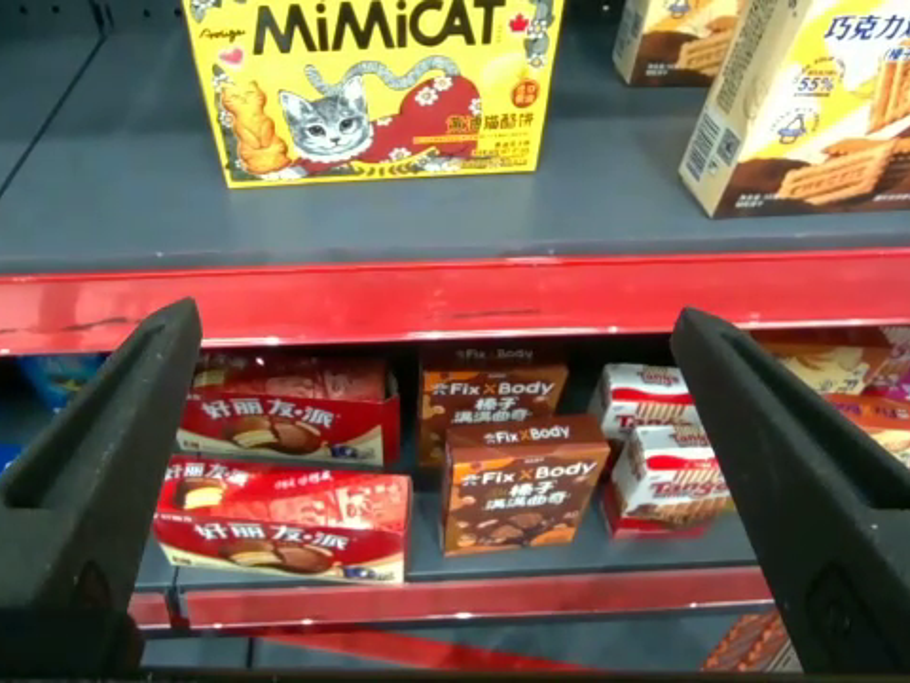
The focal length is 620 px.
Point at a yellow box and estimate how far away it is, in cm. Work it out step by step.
Pixel: (363, 86)
Edge pixels: (201, 94), (548, 94)
Span in pixels = 548 - 201 = 347 px
Actual span: about 18.6 cm
Distance = focal length * actual span / span in pixels = 620 * 18.6 / 347 = 33.2 cm
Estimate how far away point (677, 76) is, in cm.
46.7
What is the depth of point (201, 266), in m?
0.316
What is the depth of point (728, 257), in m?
0.338
